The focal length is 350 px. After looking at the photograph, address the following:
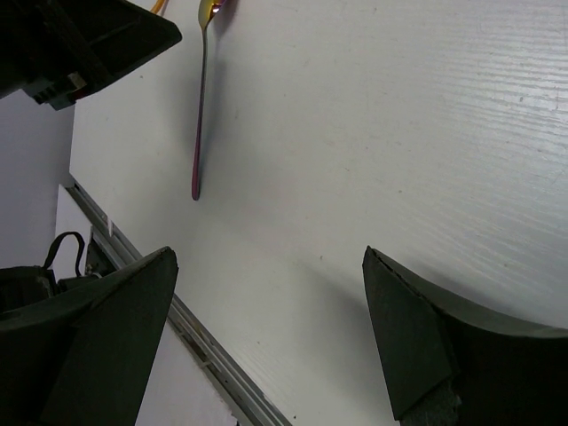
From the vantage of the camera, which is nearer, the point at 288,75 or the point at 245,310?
the point at 288,75

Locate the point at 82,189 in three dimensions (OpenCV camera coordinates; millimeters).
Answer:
(-360, -52, 616)

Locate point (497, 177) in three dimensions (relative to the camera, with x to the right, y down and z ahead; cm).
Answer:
(10.3, -2.0, 16.6)

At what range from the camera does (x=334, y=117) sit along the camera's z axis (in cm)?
23.0

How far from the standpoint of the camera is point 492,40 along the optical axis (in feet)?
0.54

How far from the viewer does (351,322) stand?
0.23 metres

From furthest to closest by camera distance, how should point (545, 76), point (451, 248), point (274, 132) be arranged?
point (274, 132)
point (451, 248)
point (545, 76)

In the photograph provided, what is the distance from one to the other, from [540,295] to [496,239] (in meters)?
0.03

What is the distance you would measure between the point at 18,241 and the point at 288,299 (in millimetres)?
662

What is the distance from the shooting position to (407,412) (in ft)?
0.33

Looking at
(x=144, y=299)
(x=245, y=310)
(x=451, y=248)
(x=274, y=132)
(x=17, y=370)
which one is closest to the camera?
(x=17, y=370)

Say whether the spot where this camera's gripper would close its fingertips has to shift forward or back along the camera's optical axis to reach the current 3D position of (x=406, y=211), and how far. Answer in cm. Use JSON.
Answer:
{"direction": "forward", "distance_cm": 4.9}

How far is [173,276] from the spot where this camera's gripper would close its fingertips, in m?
0.04

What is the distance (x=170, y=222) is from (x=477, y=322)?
13.92 inches

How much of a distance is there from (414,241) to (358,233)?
36 mm

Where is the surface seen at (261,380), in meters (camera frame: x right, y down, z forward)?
(-0.019, 0.136, 0.290)

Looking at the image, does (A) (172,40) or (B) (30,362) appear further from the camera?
(A) (172,40)

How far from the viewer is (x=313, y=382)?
0.821 feet

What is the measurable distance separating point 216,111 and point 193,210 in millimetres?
101

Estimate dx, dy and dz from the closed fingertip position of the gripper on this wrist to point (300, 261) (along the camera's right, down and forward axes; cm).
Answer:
(1.8, 1.5, 10.6)

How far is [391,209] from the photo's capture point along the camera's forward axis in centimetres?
20.5

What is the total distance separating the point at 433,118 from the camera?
0.610 feet

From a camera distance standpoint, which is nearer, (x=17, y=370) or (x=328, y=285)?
(x=17, y=370)

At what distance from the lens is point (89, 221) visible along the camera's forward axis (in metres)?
0.56

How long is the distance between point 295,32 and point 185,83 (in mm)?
151

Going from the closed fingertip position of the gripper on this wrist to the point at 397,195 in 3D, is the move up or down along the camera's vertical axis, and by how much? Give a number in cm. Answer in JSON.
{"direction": "up", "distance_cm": 3.0}

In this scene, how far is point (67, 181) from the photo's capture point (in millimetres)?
684
